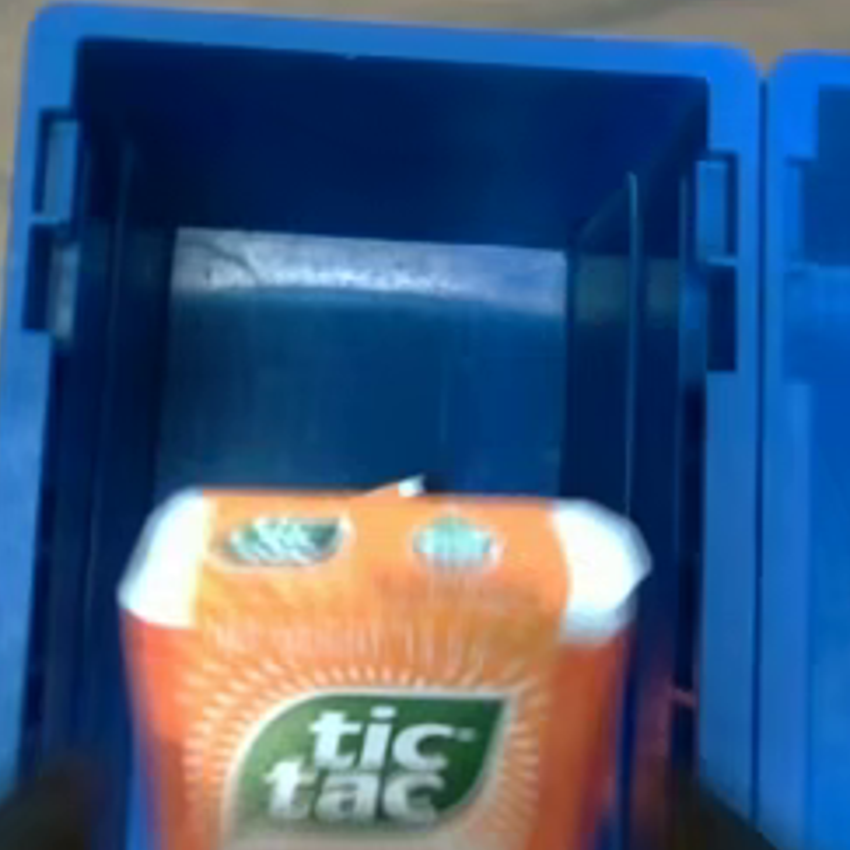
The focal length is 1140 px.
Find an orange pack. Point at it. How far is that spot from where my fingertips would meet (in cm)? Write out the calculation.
Where the fingertips would meet: pixel (349, 821), depth: about 9.6 cm
Orange pack: pixel (376, 638), depth: about 7.7 cm
Ahead = object depth - fingertip depth = 7.7 - 9.6 = -1.9 cm
Right of the fingertips: about 0.2 cm
Down from the fingertips: about -2.0 cm
Total distance = sqrt(ahead^2 + right^2 + down^2) = sqrt((-1.9)^2 + 0.2^2 + (-2.0)^2) = 2.8 cm
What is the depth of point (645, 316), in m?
0.175
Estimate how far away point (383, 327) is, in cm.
22.7
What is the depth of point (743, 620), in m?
0.143
